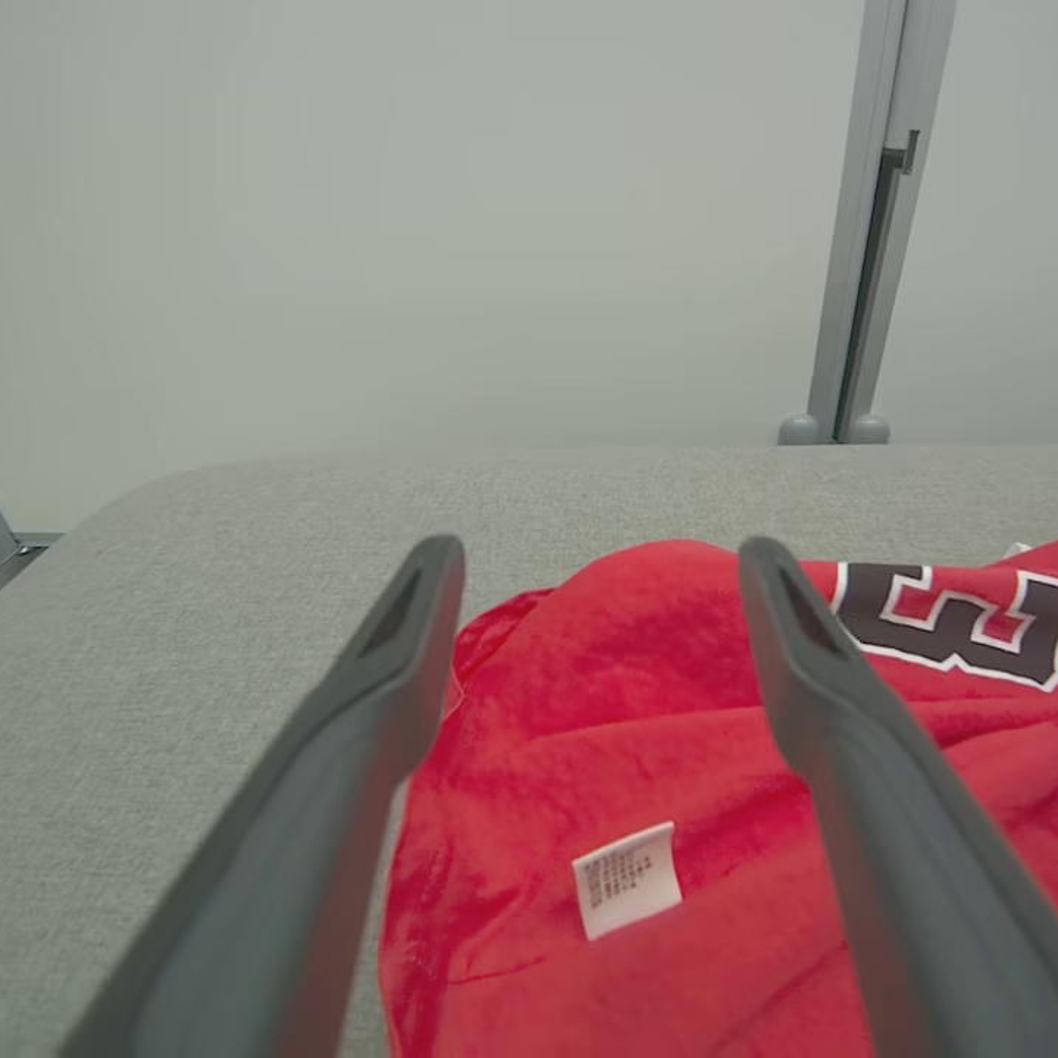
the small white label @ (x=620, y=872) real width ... 0.025 m
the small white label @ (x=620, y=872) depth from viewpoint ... 0.184 m
